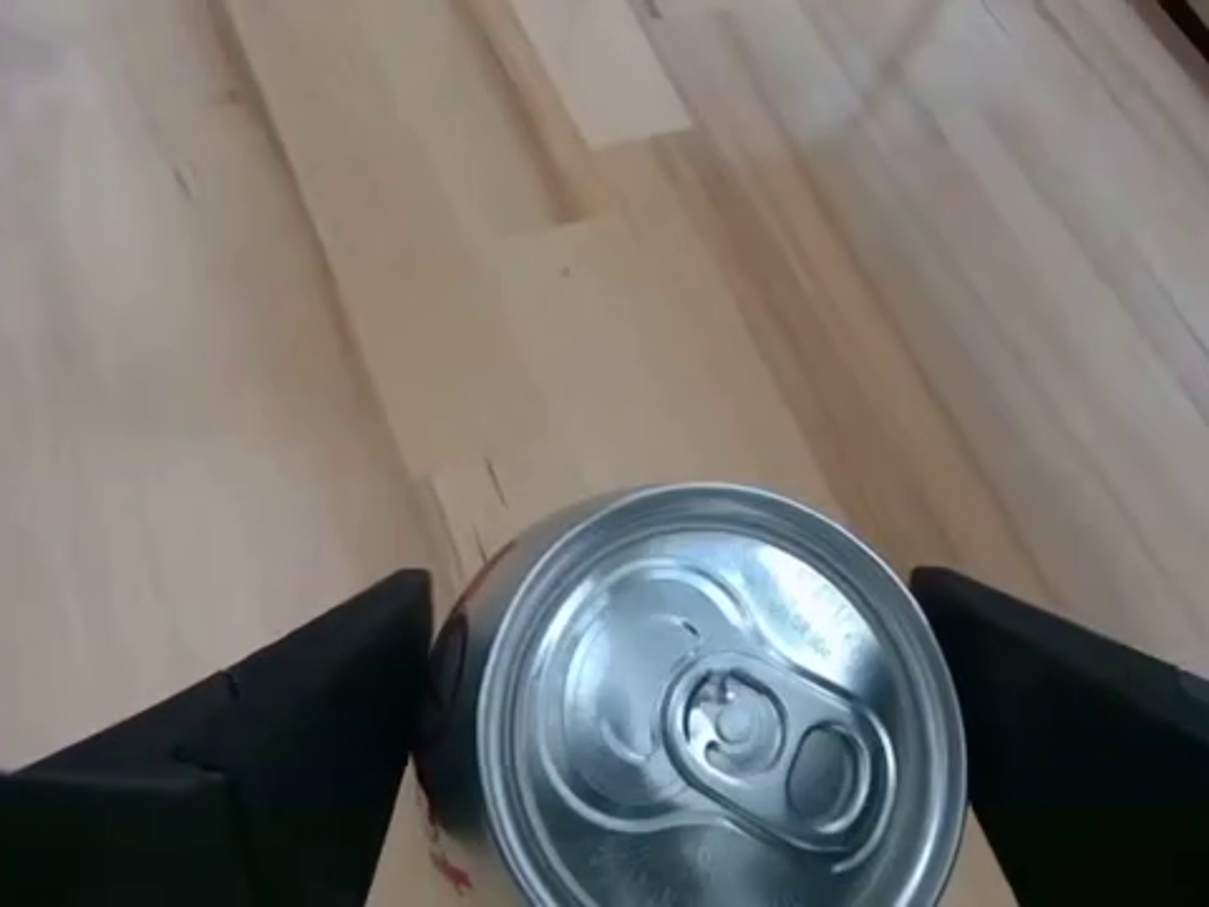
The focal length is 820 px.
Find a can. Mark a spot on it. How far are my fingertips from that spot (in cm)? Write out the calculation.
Where the fingertips would meet: at (684, 599), depth: about 10.9 cm
Can: at (691, 721), depth: about 8.7 cm
Ahead = object depth - fingertip depth = 8.7 - 10.9 = -2.2 cm
Right of the fingertips: about -0.1 cm
Down from the fingertips: about 0.9 cm
Total distance = sqrt(ahead^2 + right^2 + down^2) = sqrt((-2.2)^2 + (-0.1)^2 + 0.9^2) = 2.4 cm
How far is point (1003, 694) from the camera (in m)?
0.09
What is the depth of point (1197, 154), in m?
0.33
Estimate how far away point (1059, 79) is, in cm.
32.9
